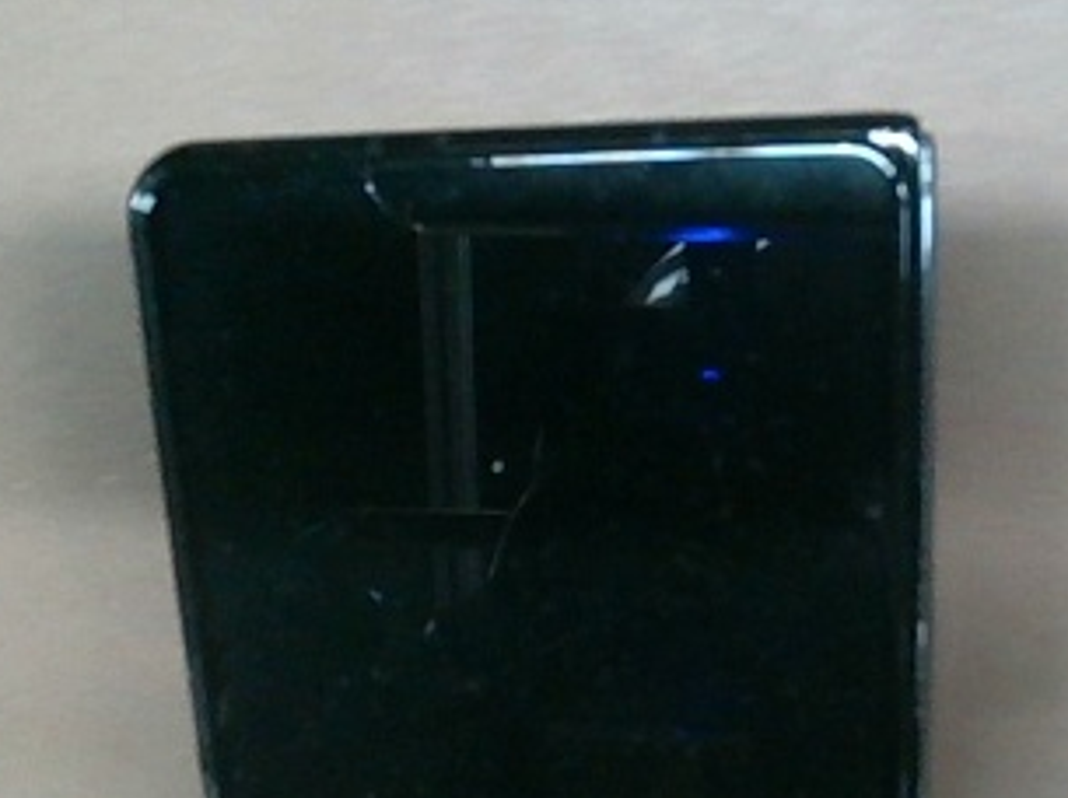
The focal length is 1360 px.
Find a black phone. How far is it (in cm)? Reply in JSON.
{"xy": [541, 418], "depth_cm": 12.3}
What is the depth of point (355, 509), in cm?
12.8
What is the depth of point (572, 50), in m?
0.13
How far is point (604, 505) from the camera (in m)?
0.12
